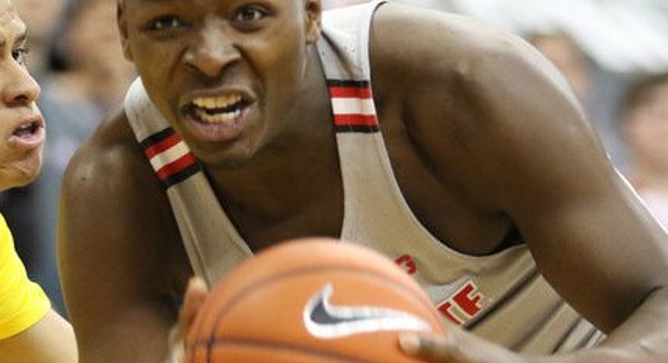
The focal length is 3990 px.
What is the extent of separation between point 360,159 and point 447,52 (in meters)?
0.28

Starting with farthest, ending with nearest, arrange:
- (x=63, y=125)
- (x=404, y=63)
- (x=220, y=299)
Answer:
(x=63, y=125)
(x=404, y=63)
(x=220, y=299)

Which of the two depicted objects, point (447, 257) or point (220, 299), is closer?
point (220, 299)

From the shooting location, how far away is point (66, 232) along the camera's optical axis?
748 cm

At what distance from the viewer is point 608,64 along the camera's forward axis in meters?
22.3

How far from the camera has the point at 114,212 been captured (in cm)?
739

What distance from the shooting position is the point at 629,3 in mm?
24214

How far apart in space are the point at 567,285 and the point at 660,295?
0.26 m

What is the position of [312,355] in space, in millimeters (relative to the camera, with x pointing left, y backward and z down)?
(32, -5877, 257)

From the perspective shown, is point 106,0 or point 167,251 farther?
point 106,0

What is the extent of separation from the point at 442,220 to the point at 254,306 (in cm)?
134

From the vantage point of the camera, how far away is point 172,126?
23.9 feet

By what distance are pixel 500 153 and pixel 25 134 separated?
3.98ft

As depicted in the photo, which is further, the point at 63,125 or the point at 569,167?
the point at 63,125

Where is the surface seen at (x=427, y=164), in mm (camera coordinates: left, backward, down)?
(-168, -7186, -31)

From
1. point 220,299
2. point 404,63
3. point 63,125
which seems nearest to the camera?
point 220,299

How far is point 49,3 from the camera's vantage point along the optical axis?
15.1 metres

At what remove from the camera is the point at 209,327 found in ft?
19.7

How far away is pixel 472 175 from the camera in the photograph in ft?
23.1

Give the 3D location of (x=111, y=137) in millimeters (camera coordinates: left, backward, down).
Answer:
(421, -7549, -83)

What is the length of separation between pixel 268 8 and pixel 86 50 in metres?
7.90

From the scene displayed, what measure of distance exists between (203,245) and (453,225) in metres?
0.54

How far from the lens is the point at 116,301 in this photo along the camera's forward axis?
7.34 meters
